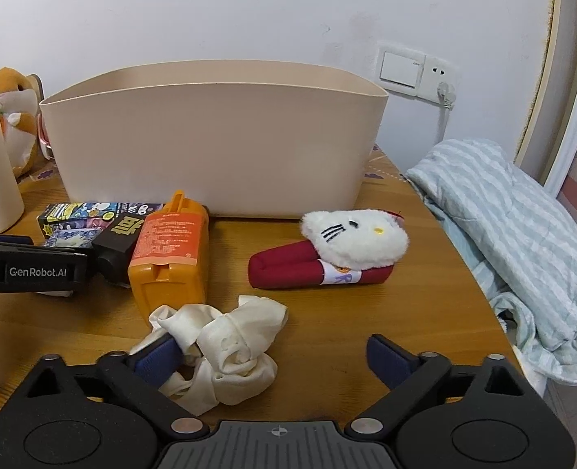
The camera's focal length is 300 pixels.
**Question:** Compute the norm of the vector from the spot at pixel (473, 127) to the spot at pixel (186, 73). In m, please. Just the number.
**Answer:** 0.531

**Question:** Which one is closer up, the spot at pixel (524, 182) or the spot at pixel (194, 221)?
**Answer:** spot at pixel (194, 221)

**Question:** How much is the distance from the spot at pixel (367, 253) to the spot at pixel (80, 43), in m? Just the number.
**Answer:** 0.569

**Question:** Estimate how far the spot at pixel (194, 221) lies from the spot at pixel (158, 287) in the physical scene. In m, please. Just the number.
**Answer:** 0.043

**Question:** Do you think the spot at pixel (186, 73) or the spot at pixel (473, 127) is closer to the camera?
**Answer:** spot at pixel (186, 73)

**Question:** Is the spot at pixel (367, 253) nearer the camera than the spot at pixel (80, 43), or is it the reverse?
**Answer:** spot at pixel (367, 253)

